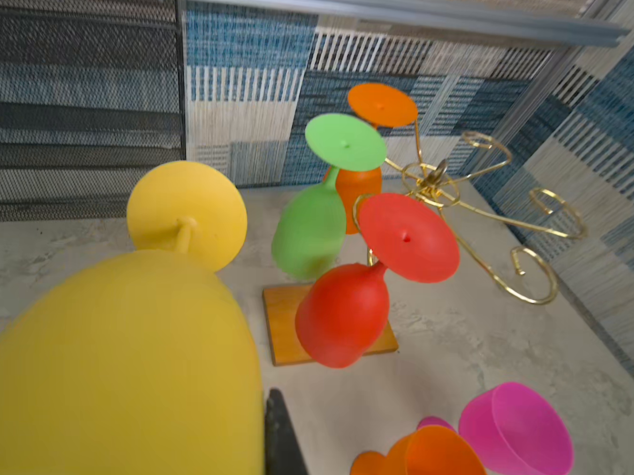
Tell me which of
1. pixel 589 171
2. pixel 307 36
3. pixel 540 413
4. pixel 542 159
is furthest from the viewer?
pixel 542 159

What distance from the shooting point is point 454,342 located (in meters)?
0.64

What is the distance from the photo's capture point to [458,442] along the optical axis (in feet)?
1.20

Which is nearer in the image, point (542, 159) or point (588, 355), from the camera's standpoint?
point (588, 355)

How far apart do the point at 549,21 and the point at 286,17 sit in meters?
0.44

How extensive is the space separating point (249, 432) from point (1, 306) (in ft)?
1.95

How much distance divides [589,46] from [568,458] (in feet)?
2.41

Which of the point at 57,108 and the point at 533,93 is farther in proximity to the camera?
the point at 533,93

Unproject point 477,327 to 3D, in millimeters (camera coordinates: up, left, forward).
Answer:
(-156, -291, 675)

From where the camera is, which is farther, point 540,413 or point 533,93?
point 533,93

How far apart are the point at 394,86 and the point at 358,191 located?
0.38 metres

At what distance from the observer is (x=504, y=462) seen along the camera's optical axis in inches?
15.32

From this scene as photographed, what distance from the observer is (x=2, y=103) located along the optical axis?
38.2 cm

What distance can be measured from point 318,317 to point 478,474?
0.21 metres

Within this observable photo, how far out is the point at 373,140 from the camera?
0.31 metres

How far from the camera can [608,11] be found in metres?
0.70

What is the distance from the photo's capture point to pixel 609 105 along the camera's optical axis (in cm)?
73.3

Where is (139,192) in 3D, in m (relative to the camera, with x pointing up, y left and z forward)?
(0.026, 0.107, 0.177)

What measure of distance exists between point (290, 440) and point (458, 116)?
0.88 metres

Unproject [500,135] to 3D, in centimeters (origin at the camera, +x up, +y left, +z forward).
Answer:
(24.4, -44.9, 89.8)

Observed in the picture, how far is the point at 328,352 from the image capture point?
328 millimetres

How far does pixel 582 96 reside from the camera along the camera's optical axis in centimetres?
76.6

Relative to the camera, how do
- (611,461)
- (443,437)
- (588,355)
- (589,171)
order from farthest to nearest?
(589,171), (588,355), (611,461), (443,437)
